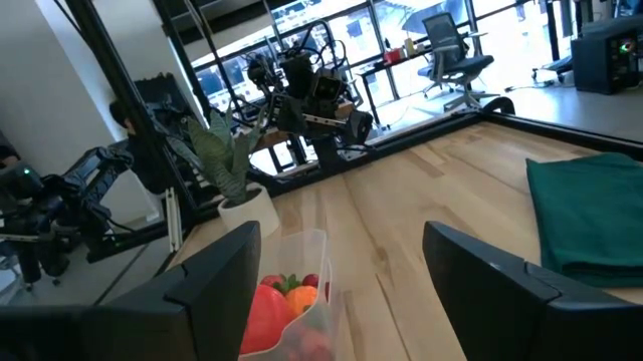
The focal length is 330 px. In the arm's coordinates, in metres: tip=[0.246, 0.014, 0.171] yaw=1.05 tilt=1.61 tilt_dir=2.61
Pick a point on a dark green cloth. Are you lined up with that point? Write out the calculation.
Dark green cloth: pixel (586, 189)
Where the gripper would land if lowered straight down: below the image
Error right in the image ≈ 0.255 m
Error up in the image ≈ 0.259 m
Image right, in the arm's axes = (cos(yaw), sin(yaw)) = (cos(1.05), sin(1.05)) = (0.498, 0.867)
Image up, in the arm's axes = (-sin(yaw), cos(yaw)) = (-0.867, 0.498)
Move = error right * image right + error up * image up = 0.255 * (0.498, 0.867) + 0.259 * (-0.867, 0.498) = (-0.098, 0.350) m
Target = tip + move = (0.246, 0.014) + (-0.098, 0.350) = (0.148, 0.364) m
Length of the move = sqrt((-0.098)^2 + 0.350^2) = 0.363 m
Lined up (within 0.02 m)? 0.363 >= 0.02, so no
